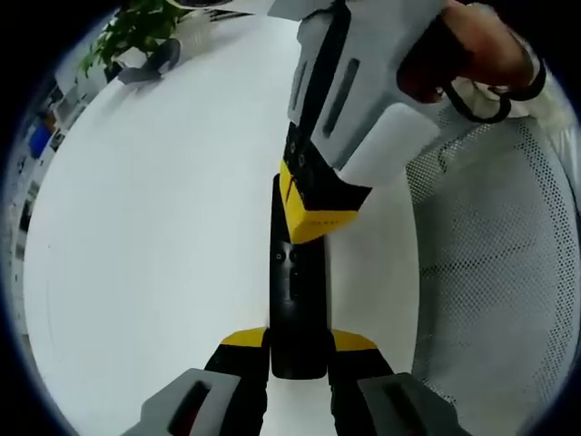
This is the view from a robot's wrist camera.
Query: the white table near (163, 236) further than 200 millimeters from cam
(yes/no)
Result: No.
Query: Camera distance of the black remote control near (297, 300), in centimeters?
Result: Around 11.8 centimeters.
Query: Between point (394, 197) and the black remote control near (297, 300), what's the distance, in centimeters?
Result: Around 12.2 centimeters.
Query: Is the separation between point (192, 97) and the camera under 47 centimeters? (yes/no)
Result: Yes.
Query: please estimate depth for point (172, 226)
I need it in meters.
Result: Around 0.140 meters.
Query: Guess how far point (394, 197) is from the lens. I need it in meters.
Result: Around 0.158 meters.
